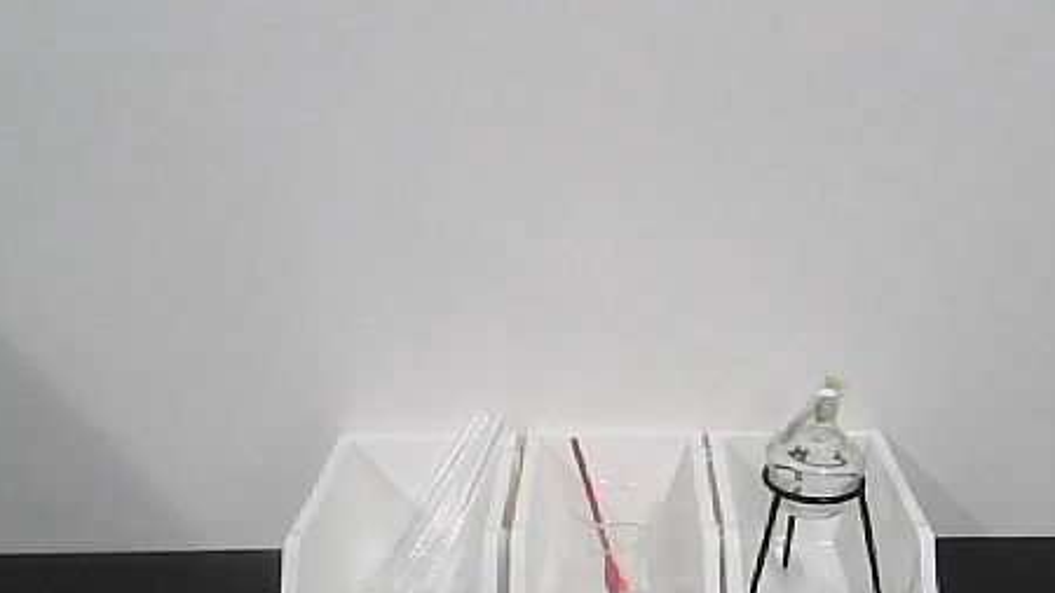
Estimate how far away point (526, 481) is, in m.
0.961
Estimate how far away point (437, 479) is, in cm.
100.5
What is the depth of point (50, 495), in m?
1.026
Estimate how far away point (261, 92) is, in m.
0.895
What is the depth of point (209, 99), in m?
0.896
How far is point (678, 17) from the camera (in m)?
0.876
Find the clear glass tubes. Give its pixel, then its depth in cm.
(488, 444), 98.9 cm
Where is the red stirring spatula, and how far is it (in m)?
(617, 577), 0.959 m
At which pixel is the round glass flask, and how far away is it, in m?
(817, 465), 0.915 m
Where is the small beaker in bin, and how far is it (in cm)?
(587, 587), 97.0 cm
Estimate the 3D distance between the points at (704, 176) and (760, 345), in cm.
15.2
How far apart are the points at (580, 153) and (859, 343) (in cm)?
28.3
